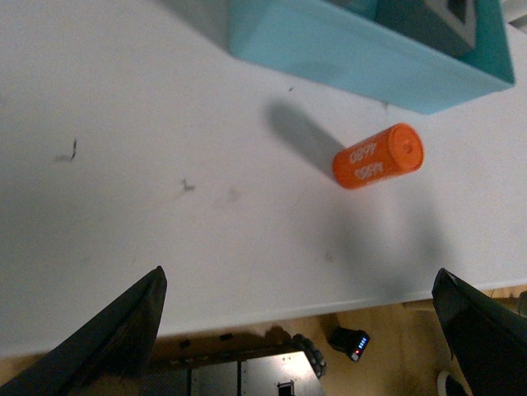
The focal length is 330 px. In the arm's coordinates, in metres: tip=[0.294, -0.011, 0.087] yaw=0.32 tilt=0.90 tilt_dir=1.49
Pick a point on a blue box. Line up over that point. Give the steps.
Blue box: pixel (315, 40)
Going straight down, the gripper lands at: (166, 286)
Error right in the image ≈ 0.082 m
Error up in the image ≈ 0.197 m
Image right, in the arm's axes = (cos(yaw), sin(yaw)) = (cos(0.32), sin(0.32)) = (0.949, 0.315)
Image up, in the arm's axes = (-sin(yaw), cos(yaw)) = (-0.315, 0.949)
Move = error right × image right + error up × image up = 0.082 × (0.949, 0.315) + 0.197 × (-0.315, 0.949) = (0.016, 0.213) m
Target = tip + move = (0.294, -0.011) + (0.016, 0.213) = (0.310, 0.202) m
Distance to move = √(0.016² + 0.213²) = 0.214 m
Already lined up (within 0.02 m)? 0.214 ≥ 0.02, so no
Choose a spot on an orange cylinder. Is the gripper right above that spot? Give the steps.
Orange cylinder: pixel (392, 153)
Going straight down, the gripper lands at: (166, 286)
Error right in the image ≈ 0.159 m
Error up in the image ≈ 0.114 m
Image right, in the arm's axes = (cos(yaw), sin(yaw)) = (cos(0.32), sin(0.32)) = (0.949, 0.315)
Image up, in the arm's axes = (-sin(yaw), cos(yaw)) = (-0.315, 0.949)
Move = error right × image right + error up × image up = 0.159 × (0.949, 0.315) + 0.114 × (-0.315, 0.949) = (0.115, 0.158) m
Target = tip + move = (0.294, -0.011) + (0.115, 0.158) = (0.409, 0.147) m
Distance to move = √(0.115² + 0.158²) = 0.195 m
Lined up (within 0.02 m)? 0.195 ≥ 0.02, so no
